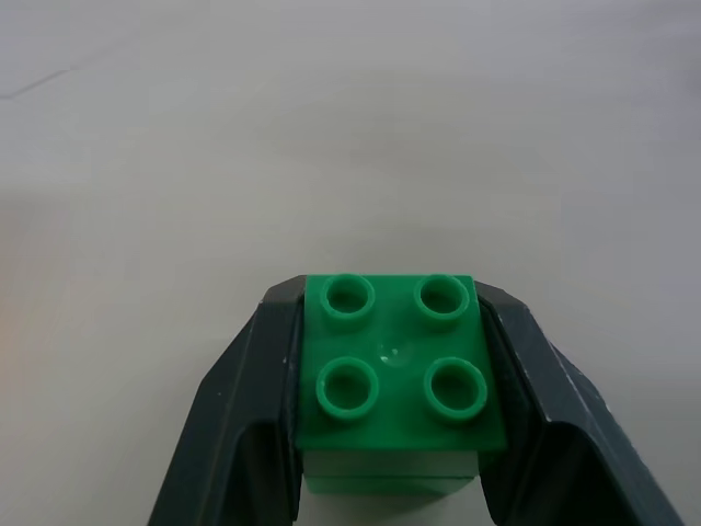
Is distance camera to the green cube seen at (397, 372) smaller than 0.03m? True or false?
False
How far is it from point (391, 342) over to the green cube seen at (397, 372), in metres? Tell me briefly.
Roughly 0.005m.
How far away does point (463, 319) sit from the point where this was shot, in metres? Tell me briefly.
Roughly 0.076m.
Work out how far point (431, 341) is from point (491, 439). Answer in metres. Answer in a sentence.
I'd say 0.018m.
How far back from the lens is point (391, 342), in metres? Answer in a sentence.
The camera is 0.074m from point (391, 342).
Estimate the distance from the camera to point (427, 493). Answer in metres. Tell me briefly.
Close to 0.084m.
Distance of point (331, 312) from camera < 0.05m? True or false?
False
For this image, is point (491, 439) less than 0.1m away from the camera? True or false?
True
